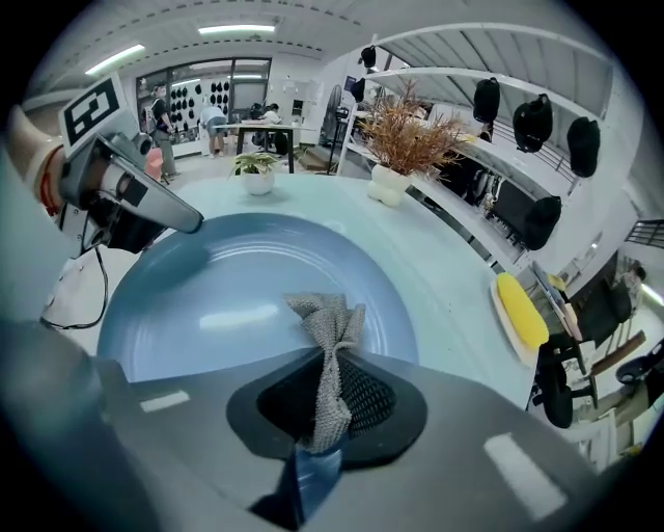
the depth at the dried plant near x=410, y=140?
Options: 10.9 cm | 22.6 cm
22.6 cm
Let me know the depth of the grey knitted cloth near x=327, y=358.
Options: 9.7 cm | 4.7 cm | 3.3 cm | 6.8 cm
9.7 cm
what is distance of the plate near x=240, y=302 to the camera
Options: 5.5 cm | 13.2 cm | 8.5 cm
13.2 cm
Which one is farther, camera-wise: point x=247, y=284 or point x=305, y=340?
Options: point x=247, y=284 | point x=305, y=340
point x=247, y=284
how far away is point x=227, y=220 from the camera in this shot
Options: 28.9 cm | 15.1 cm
15.1 cm
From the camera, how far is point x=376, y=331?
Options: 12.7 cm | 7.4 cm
12.7 cm
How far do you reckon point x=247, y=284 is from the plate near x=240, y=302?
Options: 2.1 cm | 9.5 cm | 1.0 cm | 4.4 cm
2.1 cm
